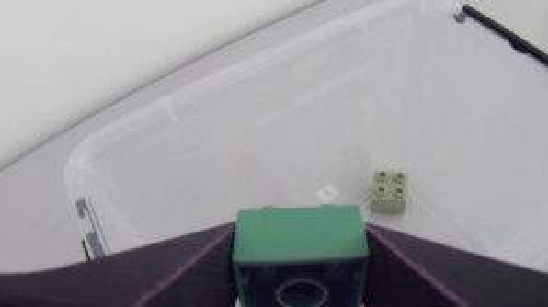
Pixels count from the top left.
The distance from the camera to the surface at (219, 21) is 53 cm.
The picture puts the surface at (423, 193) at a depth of 38 cm.
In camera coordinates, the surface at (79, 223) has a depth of 19 cm.
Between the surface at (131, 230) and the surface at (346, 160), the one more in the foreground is the surface at (131, 230).
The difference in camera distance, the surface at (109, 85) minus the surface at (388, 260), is 41 cm.
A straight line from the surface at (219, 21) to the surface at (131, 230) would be 37 cm long.
